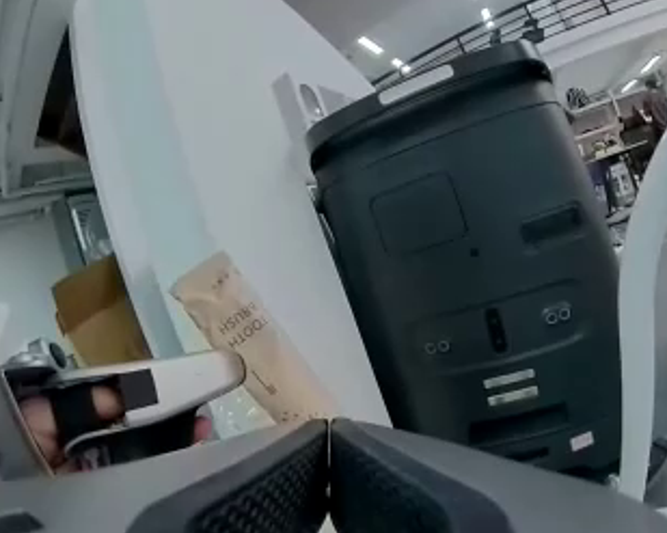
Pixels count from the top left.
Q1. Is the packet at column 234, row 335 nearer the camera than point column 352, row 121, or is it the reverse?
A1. The packet at column 234, row 335 is nearer.

